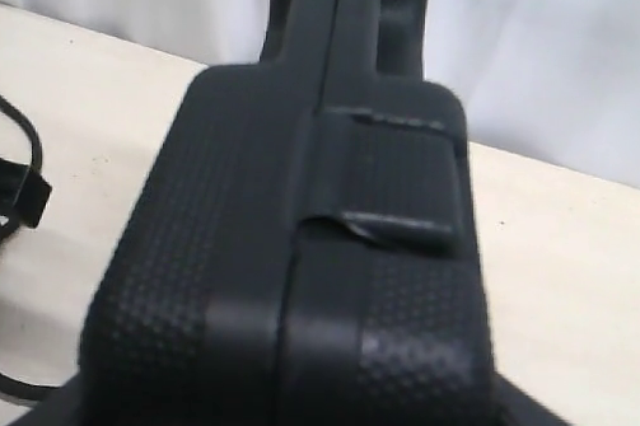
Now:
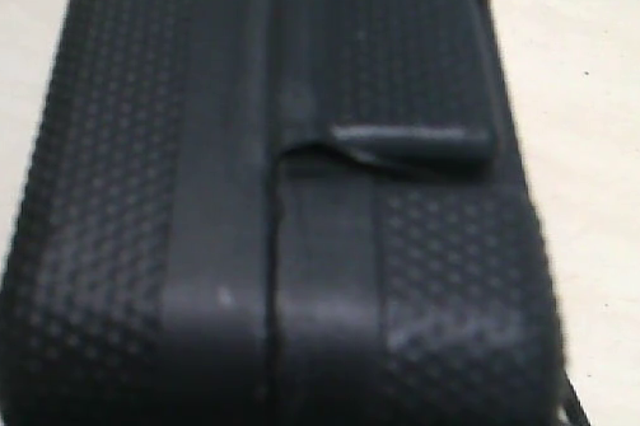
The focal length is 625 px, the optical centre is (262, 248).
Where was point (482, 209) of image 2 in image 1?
moved
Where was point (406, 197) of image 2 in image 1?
moved
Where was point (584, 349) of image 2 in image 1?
out of view
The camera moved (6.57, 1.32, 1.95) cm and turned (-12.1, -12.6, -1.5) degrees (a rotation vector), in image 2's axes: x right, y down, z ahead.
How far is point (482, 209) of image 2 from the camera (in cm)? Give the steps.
In image 1: it moved, so can't triangulate
Depth by eye ≈ 6.1 cm
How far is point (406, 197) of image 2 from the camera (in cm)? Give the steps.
In image 1: it moved, so can't triangulate
Depth by eye ≈ 6.2 cm
